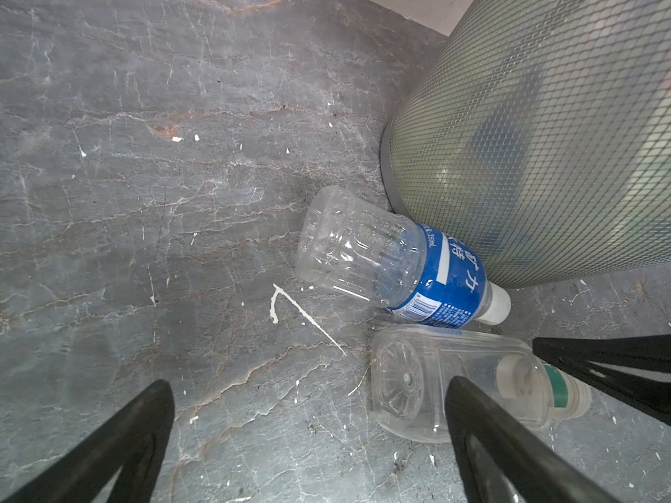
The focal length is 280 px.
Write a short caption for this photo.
Two clear plastic bottles lie on a grey floor beside a mesh bin as gripper fingers reach in.

Need depth of the surface at x=381, y=376 from the camera. A rough figure will do.
Approx. 20 cm.

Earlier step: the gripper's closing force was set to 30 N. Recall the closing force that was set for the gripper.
30 N

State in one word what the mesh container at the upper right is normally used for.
Trash

The surface at x=593, y=399 is further than the bin at x=562, y=143 by how much? A rough figure will do.
Approx. 14 cm.

Please tell me the depth of the surface at x=45, y=89 as seen from the camera. A rough figure will do.
Approx. 17 cm.

Range to the blue label at x=450, y=279? A rough figure will do.
Approx. 18 cm.

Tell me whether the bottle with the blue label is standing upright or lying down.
It is lying on its side on the floor.

